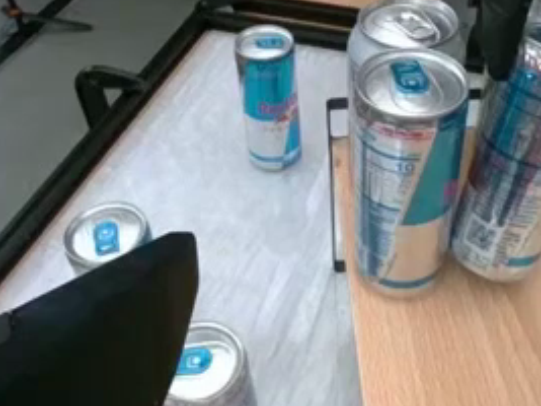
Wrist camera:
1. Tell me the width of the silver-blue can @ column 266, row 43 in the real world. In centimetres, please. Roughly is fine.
Something like 5 cm.
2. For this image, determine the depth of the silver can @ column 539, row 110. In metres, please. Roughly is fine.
Roughly 0.30 m from the viewpoint.
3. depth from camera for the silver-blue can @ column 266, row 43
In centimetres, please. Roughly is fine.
I'd estimate 58 cm.
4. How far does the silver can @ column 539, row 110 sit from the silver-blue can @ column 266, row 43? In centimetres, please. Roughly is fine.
Around 33 cm, point to point.
